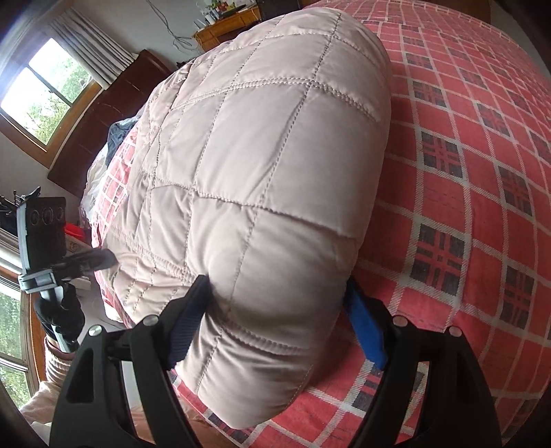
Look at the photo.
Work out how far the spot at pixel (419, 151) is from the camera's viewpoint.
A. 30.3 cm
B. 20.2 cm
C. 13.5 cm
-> C.
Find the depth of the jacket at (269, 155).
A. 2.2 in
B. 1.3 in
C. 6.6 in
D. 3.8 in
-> D.
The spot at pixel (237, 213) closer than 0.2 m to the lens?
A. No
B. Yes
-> B.
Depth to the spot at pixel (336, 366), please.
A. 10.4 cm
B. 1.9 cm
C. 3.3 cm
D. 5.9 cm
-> A.
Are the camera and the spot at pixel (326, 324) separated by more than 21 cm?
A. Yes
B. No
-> B.
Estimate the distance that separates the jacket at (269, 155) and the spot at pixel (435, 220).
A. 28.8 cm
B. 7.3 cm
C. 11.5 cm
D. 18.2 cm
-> C.
